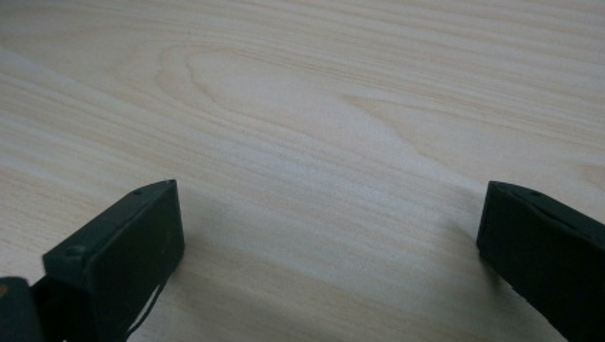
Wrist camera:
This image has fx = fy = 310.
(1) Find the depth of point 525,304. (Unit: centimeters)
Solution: 8.9 cm
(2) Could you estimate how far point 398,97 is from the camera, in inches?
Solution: 4.9 in
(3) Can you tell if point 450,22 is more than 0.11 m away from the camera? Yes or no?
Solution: yes
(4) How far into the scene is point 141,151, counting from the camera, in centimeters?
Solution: 11.3 cm
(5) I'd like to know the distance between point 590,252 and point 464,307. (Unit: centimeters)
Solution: 4.1 cm
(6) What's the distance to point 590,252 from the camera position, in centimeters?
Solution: 5.6 cm
